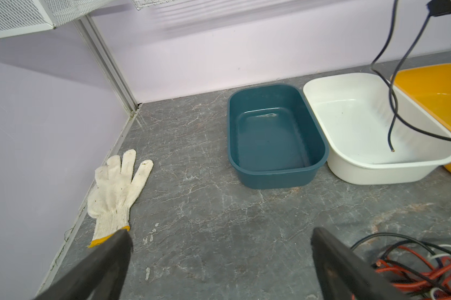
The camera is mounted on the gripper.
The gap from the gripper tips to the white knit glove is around 37 cm.
